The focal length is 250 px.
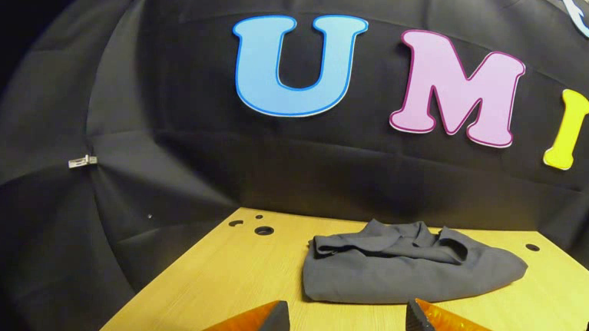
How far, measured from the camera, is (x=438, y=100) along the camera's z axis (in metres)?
0.509

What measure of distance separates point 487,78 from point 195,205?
3.162 feet

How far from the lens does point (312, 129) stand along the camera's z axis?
0.623m

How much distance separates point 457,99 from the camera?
493 mm

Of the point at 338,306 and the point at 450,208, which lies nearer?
the point at 338,306

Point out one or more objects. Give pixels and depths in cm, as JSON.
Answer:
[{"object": "garment", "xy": [396, 266], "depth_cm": 38.2}]

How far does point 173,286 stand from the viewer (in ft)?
1.253

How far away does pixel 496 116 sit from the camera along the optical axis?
0.472 meters

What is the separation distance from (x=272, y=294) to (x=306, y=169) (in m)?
0.389

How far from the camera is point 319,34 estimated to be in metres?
0.533

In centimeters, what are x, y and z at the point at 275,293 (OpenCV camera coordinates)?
(-4.6, 25.7, 38.8)

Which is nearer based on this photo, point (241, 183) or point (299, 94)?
point (299, 94)

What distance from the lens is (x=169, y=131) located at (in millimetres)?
718

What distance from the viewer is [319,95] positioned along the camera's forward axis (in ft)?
1.915

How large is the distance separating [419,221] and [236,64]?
73.0cm

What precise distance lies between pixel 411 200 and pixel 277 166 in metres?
0.397

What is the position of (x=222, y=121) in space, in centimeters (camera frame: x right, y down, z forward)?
(-20.8, -14.2, 67.1)
